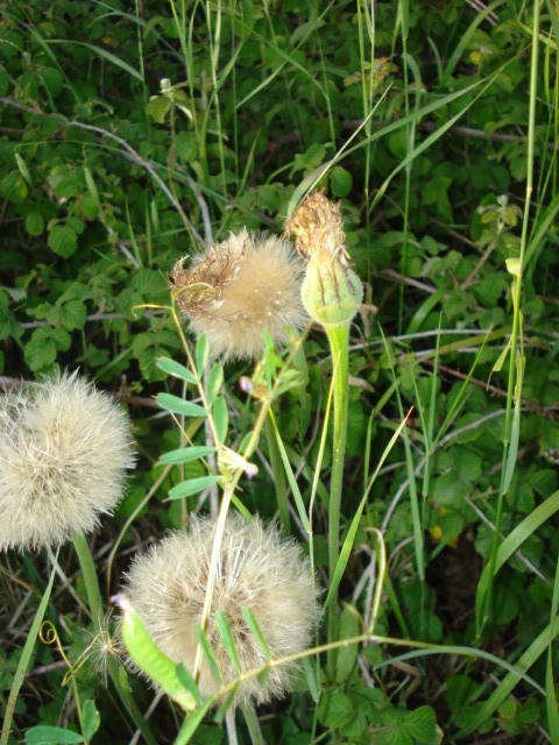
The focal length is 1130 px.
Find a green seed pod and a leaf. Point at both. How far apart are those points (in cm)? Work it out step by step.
Green seed pod: pixel (151, 657), depth ≈ 26.4 cm
Leaf: pixel (227, 639), depth ≈ 28.1 cm
Gap in the image plane ≈ 1.7 cm
Depth gap = 28.1 - 26.4 = 1.7 cm
Distance = √(gap in the image plane² + depth gap²) = √(1.7² + 1.7²) = 2.4 cm
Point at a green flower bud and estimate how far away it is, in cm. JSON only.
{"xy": [325, 262], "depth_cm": 29.9}
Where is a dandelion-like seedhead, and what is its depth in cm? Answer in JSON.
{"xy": [234, 589], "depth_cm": 33.0}
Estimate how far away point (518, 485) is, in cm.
42.4
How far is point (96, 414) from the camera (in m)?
0.356
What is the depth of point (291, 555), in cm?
35.0
